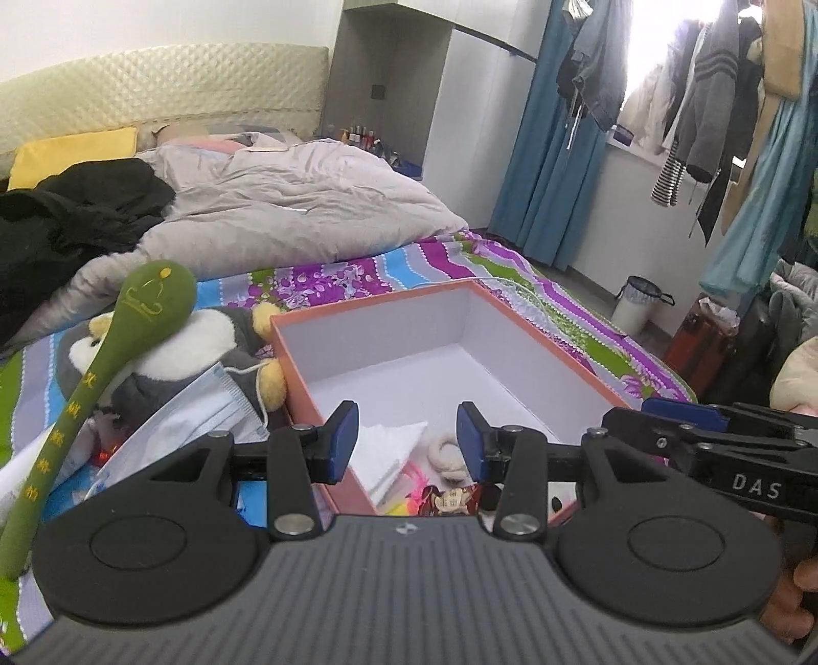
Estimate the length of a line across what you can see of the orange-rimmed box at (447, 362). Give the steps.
Real size ≈ 21.6 cm
Opposite edges: (447, 434), (449, 282)
Apparent size = √((449 − 447)² + (434 − 282)²) = 152 px
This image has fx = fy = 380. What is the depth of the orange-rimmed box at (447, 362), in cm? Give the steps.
Depth = focal length × real size ÷ apparent size = 380 × 21.6 ÷ 152 = 54.0 cm
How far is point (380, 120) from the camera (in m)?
2.044
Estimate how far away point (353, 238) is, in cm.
77.6
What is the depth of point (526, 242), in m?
2.361
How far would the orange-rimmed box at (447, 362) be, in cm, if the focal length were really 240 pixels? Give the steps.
Depth = focal length × real size ÷ apparent size = 240 × 21.6 ÷ 152 = 34.1 cm
